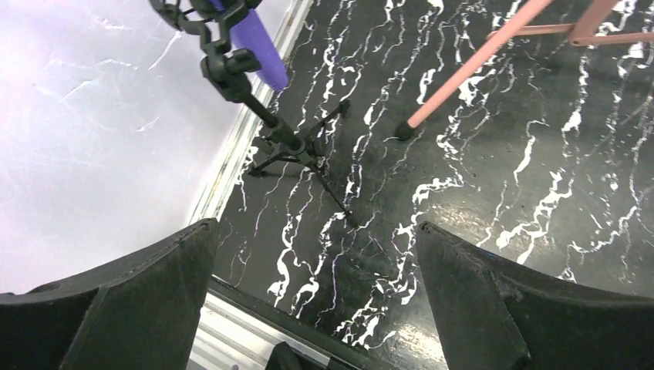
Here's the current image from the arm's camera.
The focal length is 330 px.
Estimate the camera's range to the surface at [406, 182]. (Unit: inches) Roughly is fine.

Around 17in.

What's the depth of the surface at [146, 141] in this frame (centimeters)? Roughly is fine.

Around 44cm.

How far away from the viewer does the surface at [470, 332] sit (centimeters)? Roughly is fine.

Around 10cm.

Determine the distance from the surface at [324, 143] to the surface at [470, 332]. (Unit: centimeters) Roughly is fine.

Around 38cm.

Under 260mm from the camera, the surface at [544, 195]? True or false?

False.

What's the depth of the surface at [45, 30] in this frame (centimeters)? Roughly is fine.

Around 29cm.

